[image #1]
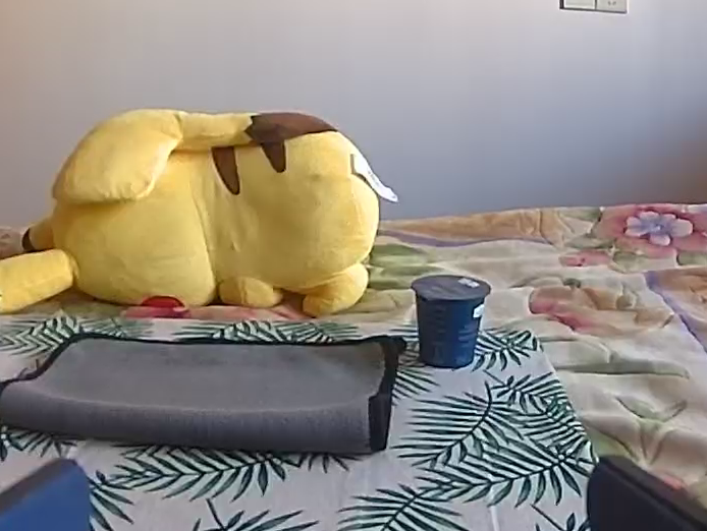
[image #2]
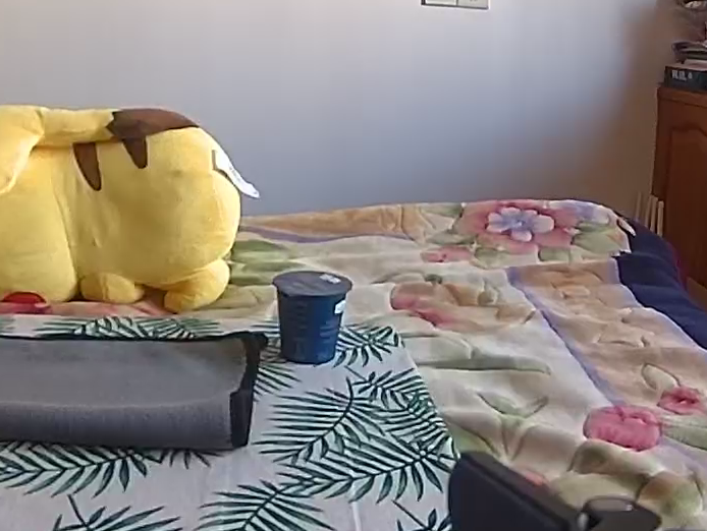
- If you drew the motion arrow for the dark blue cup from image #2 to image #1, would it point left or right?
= right
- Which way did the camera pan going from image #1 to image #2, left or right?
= right
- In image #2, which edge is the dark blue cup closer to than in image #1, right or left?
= left
